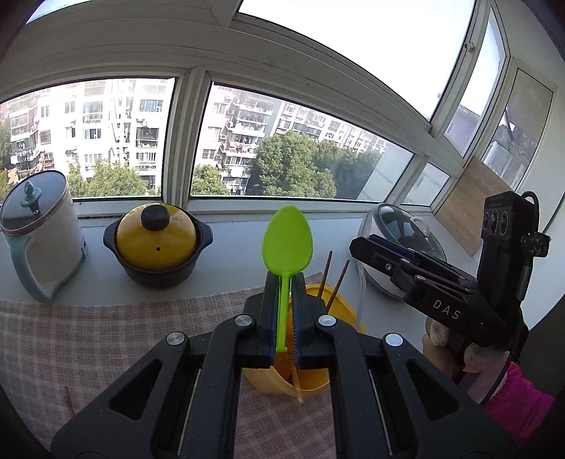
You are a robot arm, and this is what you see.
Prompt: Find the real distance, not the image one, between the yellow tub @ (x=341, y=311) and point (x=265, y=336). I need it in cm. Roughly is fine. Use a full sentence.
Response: The yellow tub @ (x=341, y=311) and point (x=265, y=336) sit about 24 centimeters from each other.

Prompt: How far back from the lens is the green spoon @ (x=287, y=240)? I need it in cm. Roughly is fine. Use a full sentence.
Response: Looking through the camera, the green spoon @ (x=287, y=240) is about 12 centimeters away.

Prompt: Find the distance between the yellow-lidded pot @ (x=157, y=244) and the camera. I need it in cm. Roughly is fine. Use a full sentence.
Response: The yellow-lidded pot @ (x=157, y=244) lies at roughly 29 centimeters from the camera.

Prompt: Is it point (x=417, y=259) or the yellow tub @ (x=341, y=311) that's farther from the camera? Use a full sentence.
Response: As for point (x=417, y=259) and the yellow tub @ (x=341, y=311), the farther away is the yellow tub @ (x=341, y=311).

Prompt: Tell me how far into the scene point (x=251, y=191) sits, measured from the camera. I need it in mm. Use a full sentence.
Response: Point (x=251, y=191) sits 592 millimeters from the camera.

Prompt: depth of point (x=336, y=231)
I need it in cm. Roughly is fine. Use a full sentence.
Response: Point (x=336, y=231) appears at a camera distance of 68 centimeters.

